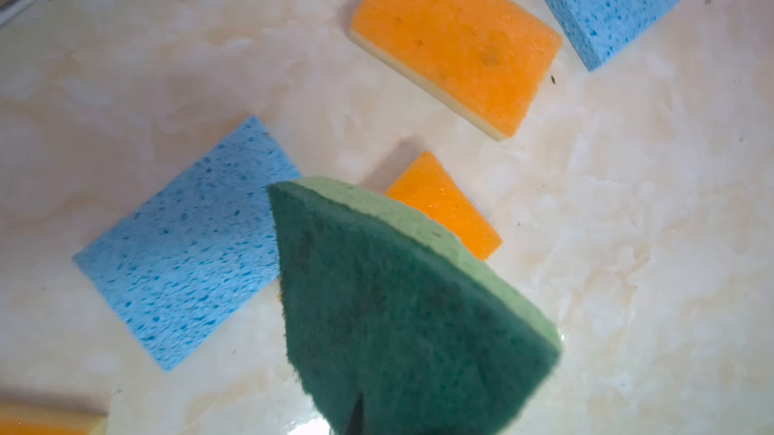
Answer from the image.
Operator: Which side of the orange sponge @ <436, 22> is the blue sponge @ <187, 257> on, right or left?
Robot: left
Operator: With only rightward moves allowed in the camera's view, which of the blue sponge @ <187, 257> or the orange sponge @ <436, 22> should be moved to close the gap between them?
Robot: the blue sponge
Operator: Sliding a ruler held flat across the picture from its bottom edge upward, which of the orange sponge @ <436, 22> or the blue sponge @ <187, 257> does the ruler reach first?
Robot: the blue sponge
